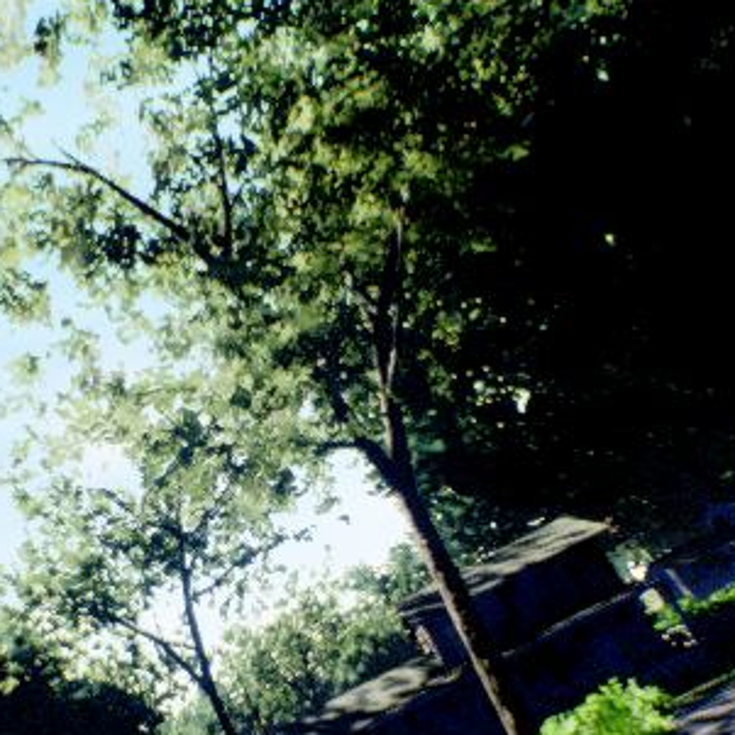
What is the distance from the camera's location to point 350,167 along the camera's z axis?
1949 cm

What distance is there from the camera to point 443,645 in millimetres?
41792

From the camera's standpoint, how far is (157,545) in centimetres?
4863

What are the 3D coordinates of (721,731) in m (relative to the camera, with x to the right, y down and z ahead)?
(9.81, 10.21, 22.38)

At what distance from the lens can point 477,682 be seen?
4094 cm

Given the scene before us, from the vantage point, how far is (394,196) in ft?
74.7

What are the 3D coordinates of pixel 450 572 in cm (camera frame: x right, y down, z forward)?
(197, 491, 1872)

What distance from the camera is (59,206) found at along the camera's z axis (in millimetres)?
17506

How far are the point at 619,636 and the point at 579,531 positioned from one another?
5.87 meters

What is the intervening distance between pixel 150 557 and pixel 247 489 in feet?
114

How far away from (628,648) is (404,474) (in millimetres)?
27673

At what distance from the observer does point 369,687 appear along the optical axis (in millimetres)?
44712

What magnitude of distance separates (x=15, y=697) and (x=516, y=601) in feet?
119

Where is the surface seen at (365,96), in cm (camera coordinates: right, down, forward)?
(-22, -559, 1839)

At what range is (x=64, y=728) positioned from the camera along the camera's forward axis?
1934 inches

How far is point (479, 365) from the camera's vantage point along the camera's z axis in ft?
112
